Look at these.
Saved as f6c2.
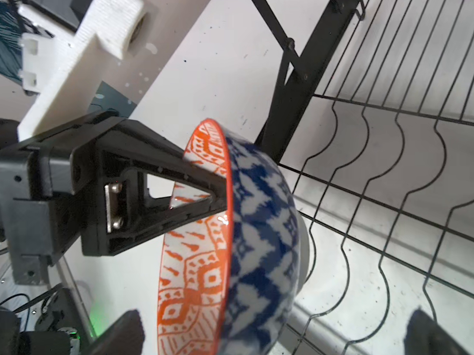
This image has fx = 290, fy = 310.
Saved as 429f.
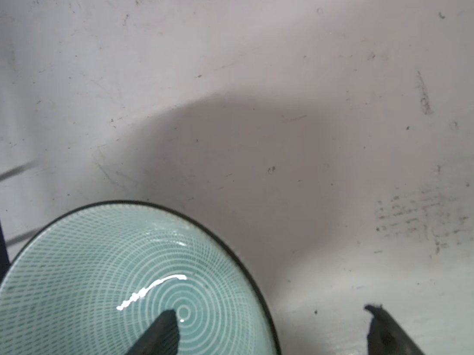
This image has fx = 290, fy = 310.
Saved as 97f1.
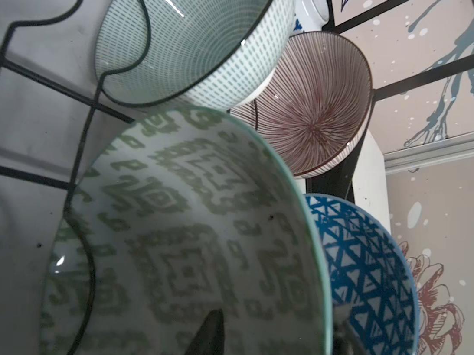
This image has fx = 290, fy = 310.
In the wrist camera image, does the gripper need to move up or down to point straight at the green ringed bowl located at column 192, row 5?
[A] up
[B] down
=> A
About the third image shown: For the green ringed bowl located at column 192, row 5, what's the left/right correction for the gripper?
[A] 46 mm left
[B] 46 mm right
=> A
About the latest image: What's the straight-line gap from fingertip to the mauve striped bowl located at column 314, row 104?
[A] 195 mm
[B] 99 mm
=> A
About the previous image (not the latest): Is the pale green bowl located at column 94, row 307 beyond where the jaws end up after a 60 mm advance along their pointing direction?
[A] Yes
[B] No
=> B
